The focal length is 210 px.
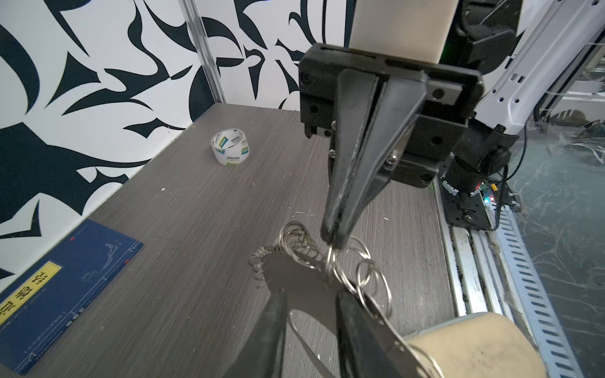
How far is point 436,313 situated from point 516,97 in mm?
320

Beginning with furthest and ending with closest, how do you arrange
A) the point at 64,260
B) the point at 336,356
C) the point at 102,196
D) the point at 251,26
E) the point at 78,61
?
1. the point at 251,26
2. the point at 102,196
3. the point at 78,61
4. the point at 64,260
5. the point at 336,356

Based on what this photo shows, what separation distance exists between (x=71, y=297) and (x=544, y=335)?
2.231 ft

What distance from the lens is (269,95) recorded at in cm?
77.6

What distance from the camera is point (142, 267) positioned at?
14.45 inches

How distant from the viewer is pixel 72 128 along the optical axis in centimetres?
43.6

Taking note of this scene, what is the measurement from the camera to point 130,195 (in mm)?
485

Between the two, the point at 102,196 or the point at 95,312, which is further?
the point at 102,196

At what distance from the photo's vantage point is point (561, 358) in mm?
263

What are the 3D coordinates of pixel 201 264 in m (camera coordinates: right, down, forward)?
(-0.189, 0.136, 0.367)

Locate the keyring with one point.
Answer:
(332, 265)

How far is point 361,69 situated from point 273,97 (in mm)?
720

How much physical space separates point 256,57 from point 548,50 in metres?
0.682

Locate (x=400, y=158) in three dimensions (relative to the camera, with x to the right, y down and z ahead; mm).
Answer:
(60, -14, 140)

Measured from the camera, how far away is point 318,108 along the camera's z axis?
0.143 meters

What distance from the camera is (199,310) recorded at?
317 mm

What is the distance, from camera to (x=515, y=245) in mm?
363

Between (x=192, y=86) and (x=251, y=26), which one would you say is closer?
(x=251, y=26)
